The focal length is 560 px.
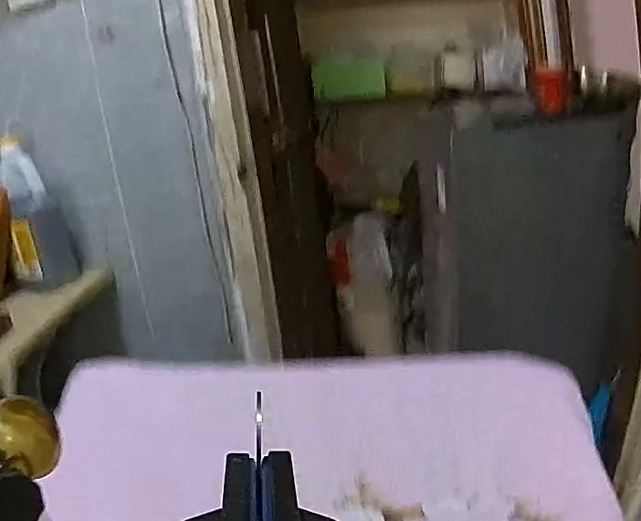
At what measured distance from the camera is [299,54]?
1630 millimetres

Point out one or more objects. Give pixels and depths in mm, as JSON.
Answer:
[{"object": "open doorway", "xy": [425, 74], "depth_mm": 1901}]

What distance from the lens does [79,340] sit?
0.944m

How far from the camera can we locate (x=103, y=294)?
90.8cm

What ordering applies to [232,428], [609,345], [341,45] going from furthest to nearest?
[341,45] > [609,345] > [232,428]

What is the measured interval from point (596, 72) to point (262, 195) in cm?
83.9

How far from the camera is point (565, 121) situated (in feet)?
3.574

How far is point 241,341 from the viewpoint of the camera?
0.914 metres

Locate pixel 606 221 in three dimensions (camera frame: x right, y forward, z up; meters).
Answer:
(0.639, 1.135, 0.100)

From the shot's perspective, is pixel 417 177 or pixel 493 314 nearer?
pixel 493 314

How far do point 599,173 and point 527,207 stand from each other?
188 millimetres

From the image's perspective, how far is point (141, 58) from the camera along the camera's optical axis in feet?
2.511

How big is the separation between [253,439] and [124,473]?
0.359 ft

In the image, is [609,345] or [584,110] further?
[609,345]

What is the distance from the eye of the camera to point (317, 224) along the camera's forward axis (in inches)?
65.12

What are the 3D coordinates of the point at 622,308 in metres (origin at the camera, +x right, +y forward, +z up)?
(0.725, 1.201, -0.093)

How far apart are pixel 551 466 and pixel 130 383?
39.0cm

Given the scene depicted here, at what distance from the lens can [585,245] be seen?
3.798 feet
